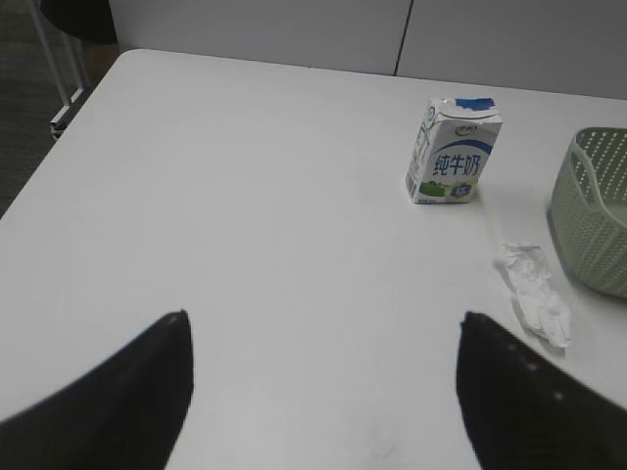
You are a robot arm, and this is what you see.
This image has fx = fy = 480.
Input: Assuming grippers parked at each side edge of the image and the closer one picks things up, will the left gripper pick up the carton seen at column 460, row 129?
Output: No
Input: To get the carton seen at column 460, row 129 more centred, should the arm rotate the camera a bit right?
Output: Yes
